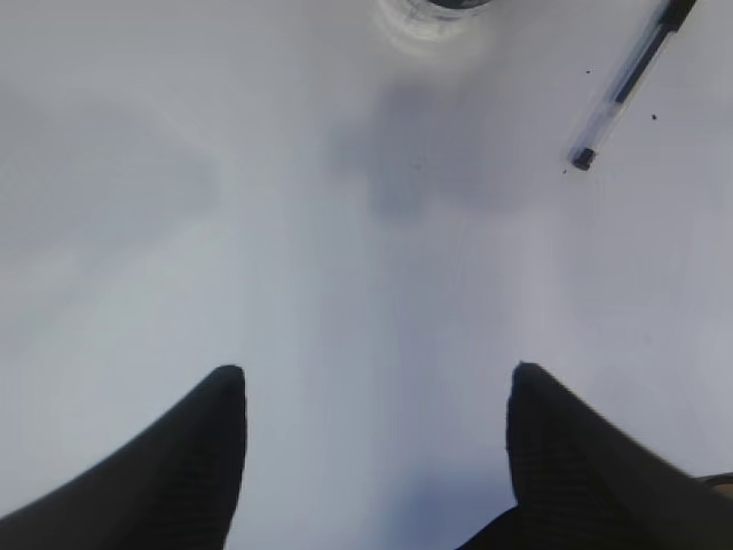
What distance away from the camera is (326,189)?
0.899ft

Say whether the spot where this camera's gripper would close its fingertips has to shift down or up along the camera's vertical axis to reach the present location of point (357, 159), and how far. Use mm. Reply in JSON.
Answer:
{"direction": "up", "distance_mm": 79}

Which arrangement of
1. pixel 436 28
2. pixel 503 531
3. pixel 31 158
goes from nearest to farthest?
pixel 31 158 < pixel 436 28 < pixel 503 531

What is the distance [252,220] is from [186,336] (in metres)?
0.063

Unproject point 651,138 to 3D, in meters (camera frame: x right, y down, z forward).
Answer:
(0.148, -0.061, 0.296)

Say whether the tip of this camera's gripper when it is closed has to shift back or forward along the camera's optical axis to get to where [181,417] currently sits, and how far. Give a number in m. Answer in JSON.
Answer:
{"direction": "back", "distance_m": 0.027}

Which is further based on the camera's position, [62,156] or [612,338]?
[612,338]

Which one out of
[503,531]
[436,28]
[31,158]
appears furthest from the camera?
[503,531]

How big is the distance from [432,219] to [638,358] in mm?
136

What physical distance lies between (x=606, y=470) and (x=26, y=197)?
261mm

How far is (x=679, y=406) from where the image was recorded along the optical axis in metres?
0.310

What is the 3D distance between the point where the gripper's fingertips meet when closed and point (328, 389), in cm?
16.5

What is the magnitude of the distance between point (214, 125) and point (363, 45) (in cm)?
8.1

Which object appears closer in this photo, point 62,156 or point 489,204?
point 62,156

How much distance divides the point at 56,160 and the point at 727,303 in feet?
1.138

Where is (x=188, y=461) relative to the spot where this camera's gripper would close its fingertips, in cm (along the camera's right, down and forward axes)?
(-2.9, -0.1, -3.4)

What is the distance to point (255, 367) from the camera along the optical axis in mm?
275

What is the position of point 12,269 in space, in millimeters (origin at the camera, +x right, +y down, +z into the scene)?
(-159, 6, 256)

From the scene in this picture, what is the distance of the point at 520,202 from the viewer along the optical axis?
0.288 m

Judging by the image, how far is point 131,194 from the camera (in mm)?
261

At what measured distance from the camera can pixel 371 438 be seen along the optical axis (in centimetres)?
28.6

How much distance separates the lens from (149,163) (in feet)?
0.858

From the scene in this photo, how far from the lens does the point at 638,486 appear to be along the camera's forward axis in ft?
0.246

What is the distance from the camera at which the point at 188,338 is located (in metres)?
0.269

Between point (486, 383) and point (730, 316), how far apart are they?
14.1 centimetres

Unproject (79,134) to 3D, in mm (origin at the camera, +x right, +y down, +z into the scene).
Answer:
(-129, -55, 256)
